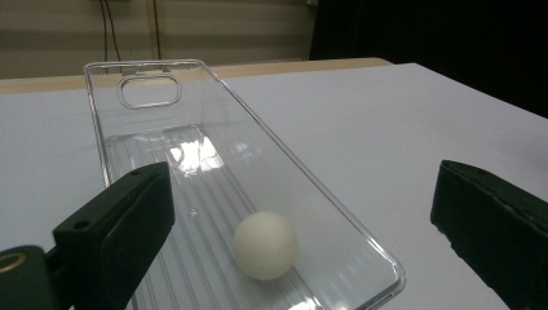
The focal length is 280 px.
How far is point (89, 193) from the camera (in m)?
0.22
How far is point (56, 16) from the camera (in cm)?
118.5
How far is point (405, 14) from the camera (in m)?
1.09
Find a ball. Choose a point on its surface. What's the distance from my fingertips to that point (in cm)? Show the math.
Where the fingertips would meet: at (297, 173), depth ~ 11.4 cm
Ball: at (265, 246), depth ~ 16.4 cm
Ahead = object depth - fingertip depth = 16.4 - 11.4 = 5.0 cm
Right of the fingertips ~ -1.5 cm
Down from the fingertips ~ 4.6 cm
Distance = sqrt(ahead**2 + right**2 + down**2) = sqrt(5.0**2 + (-1.5)**2 + 4.6**2) = 7.0 cm
